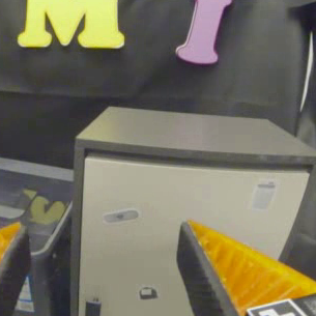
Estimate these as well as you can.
Of the two, point (157, 60) and point (49, 268), which is closest to the camera?
Answer:
When point (157, 60) and point (49, 268) are compared by distance to the camera, the closer is point (49, 268).
What's the depth of point (312, 231) in this frame?
Answer:
The depth of point (312, 231) is 39.3 in.
So is point (154, 176) further from the camera than 33 in, would you say? Answer yes or no.
Answer:
No
Who is nearer to the camera, point (176, 228) or point (105, 22)?
Answer:
When point (176, 228) and point (105, 22) are compared by distance to the camera, the closer is point (176, 228).
What's the camera depth reading for point (75, 18)?
Answer:
Looking through the camera, point (75, 18) is about 36.8 in away.
